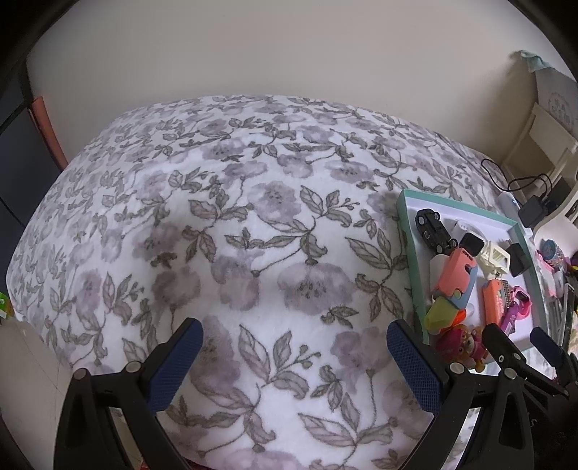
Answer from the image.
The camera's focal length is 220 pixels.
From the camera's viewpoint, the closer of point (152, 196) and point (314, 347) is point (314, 347).
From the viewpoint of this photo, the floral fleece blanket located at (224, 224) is 25.4 cm away.
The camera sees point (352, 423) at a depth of 15.3 cm.
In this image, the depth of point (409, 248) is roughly 22.7 cm.
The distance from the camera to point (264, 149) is 33.0 cm.
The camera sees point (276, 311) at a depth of 20.7 cm.
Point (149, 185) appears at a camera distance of 28.9 cm.
